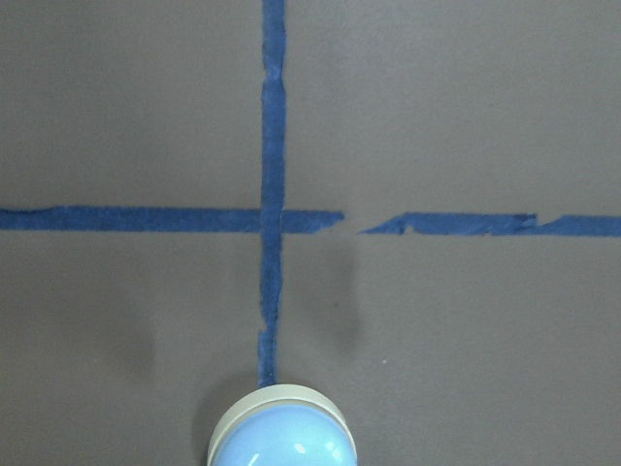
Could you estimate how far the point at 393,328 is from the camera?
0.205 meters

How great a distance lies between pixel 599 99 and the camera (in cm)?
21.5

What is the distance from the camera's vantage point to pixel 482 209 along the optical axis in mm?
209

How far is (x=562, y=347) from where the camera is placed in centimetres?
22.0

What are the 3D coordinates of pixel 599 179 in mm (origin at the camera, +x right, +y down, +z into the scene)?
(140, -27, 218)

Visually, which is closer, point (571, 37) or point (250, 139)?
point (250, 139)

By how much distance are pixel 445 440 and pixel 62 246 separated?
0.190m

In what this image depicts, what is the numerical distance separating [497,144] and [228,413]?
168 mm

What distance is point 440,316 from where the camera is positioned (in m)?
0.208

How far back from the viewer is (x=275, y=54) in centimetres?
18.9

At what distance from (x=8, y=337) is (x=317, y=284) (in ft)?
0.413

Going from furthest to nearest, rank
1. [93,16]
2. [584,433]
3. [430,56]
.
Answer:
[584,433]
[430,56]
[93,16]

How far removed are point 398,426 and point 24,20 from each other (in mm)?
230

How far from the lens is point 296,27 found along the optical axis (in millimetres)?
189

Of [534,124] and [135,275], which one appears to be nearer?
[135,275]

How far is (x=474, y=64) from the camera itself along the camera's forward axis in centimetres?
20.4

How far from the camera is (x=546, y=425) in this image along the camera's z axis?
0.726ft

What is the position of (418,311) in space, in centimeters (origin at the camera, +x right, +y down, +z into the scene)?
(4.9, 3.4, 20.6)

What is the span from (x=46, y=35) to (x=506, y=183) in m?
0.204

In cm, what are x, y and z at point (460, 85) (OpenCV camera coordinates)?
(6.7, -6.7, 20.3)

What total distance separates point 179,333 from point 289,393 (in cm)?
5.3

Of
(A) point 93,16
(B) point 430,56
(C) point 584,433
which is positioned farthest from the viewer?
(C) point 584,433

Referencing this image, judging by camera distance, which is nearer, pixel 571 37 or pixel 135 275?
pixel 135 275
